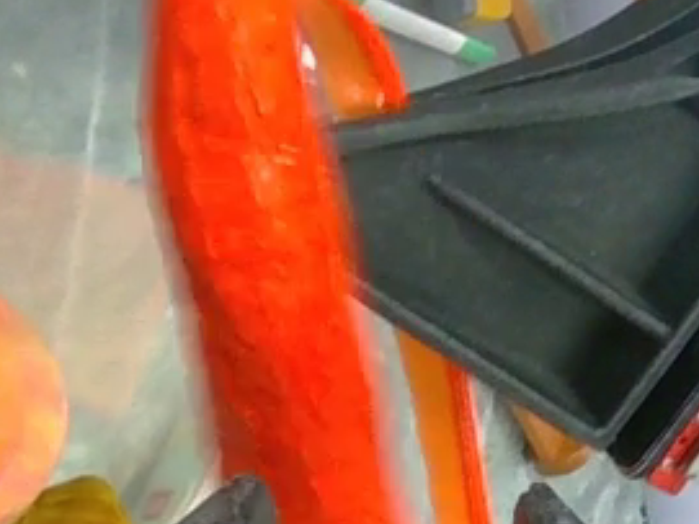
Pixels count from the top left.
Input: In this picture, how far from the camera is the spot at (192, 414) (cm)? A rough figure will do. Just the number.
Output: 46
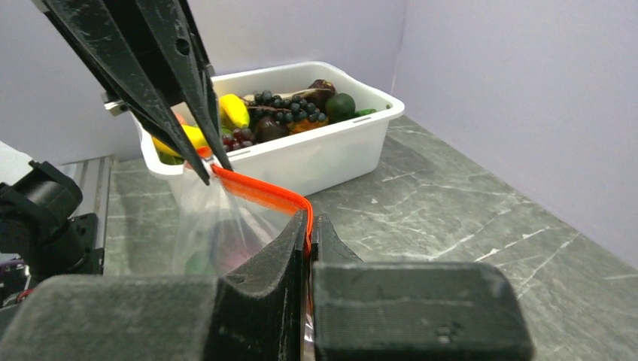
Input: In this picture, how far from the camera is the spot at (454, 237) (cm)? A rough figure will do. Just the number.
Output: 53
